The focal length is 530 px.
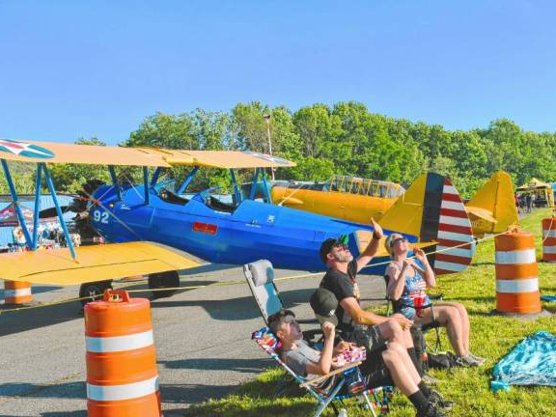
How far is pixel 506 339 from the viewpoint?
6.20 metres

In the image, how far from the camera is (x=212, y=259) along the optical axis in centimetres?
1080

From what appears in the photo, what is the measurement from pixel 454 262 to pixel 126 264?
5.83 metres

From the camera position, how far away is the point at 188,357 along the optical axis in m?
6.57

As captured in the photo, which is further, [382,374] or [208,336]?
[208,336]

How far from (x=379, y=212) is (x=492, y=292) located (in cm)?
736

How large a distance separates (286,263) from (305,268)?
38 cm

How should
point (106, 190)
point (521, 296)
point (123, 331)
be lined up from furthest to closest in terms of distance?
point (106, 190)
point (521, 296)
point (123, 331)

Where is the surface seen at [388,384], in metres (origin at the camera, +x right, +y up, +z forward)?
(0.83, -1.32, 3.98)

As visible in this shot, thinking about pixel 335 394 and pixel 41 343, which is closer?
pixel 335 394

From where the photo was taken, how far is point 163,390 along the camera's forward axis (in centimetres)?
537

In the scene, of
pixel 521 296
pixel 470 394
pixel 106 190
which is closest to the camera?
pixel 470 394

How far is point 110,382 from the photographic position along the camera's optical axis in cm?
374

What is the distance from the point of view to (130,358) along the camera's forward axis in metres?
3.79

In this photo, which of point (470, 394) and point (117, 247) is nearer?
point (470, 394)

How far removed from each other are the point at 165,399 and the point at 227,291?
7004 millimetres

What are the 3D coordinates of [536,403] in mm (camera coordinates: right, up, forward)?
(2060, -1552, 4253)

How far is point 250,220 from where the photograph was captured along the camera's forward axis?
10.2 metres

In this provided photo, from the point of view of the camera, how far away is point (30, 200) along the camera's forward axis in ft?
137

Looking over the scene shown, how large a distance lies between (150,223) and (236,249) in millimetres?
2330

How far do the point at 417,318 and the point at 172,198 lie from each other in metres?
7.35

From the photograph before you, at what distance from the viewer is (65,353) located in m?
7.21

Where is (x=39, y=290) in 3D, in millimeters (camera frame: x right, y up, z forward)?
(-6929, -2365, 15272)
